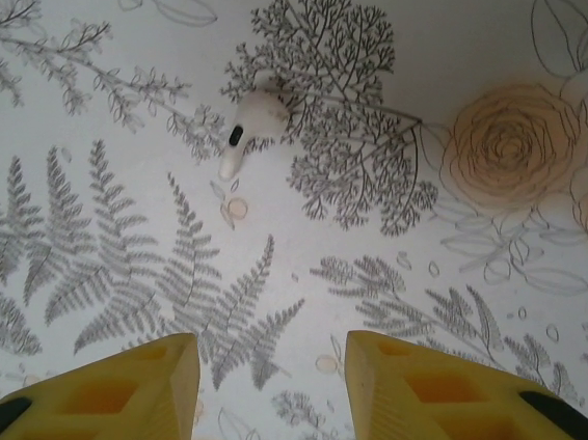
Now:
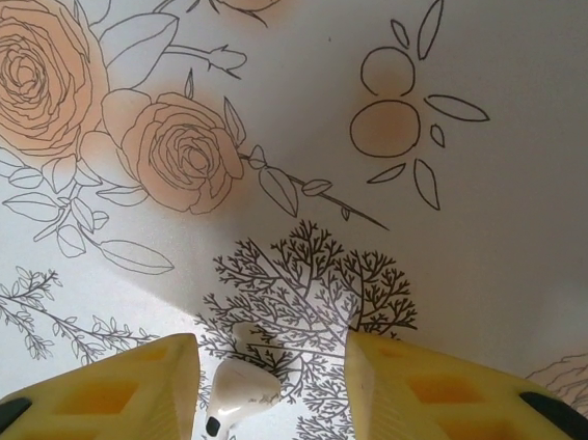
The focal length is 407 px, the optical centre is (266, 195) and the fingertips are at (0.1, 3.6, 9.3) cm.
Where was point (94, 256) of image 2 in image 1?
[148, 9]
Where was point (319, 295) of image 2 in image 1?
[327, 43]
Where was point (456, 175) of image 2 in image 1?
out of view
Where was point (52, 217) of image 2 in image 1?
out of view
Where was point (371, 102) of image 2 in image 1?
out of view
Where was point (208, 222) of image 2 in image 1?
out of view
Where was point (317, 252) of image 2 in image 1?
[332, 6]
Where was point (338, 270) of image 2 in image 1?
[345, 21]
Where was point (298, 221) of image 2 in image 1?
out of view
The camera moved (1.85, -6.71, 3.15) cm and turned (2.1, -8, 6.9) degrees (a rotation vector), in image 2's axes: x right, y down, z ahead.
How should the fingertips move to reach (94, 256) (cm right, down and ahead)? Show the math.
Same point in image 1: (148, 9)
Lens distortion: small
With the camera's turn undone = (148, 9) rotated by (-2.1, 8, -6.9) degrees = (189, 44)
Parallax in y = 44 - 256 = -212 px
Pixels from centre = 44 - 195 = -151 px
Depth = (focal length * move down - pixels from centre * move ahead) / parallax = (407 * (-6.71) - (-151) * 3.15) / (-212) = (-2730.97 - (-475.65)) / (-212) = -2255.32 / (-212) = 10.6 cm
Right of the camera = (x - centre x) * depth / focal length = (94 - 266) * 10.6 / 407 = -4.5 cm
Down from the camera = (y - centre y) * depth / focal length = (256 - 195) * 10.6 / 407 = 1.6 cm
From the fingertips = (right, down, depth) - fingertips = (-4.5, 1.6, 10.6) - (0.1, 3.6, 9.3) = (-4.6, -2.0, 1.3) cm
Between the fingers? no
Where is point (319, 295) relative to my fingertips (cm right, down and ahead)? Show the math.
Same point in image 1: (327, 43)
Lens distortion: small
With the camera's turn undone = (327, 43) rotated by (-2.1, 8, -6.9) degrees = (367, 46)
Parallax in y = 46 - 295 = -249 px
Pixels from centre = 46 - 195 = -149 px
Depth = (focal length * move down - pixels from centre * move ahead) / parallax = (407 * (-6.71) - (-149) * 3.15) / (-249) = (-2730.97 - (-469.35)) / (-249) = -2261.62 / (-249) = 9.1 cm
Right of the camera = (x - centre x) * depth / focal length = (319 - 266) * 9.1 / 407 = 1.2 cm
Down from the camera = (y - centre y) * depth / focal length = (295 - 195) * 9.1 / 407 = 2.2 cm
From the fingertips = (right, down, depth) - fingertips = (1.2, 2.2, 9.1) - (0.1, 3.6, 9.3) = (1.1, -1.4, -0.2) cm
Between the fingers? maybe
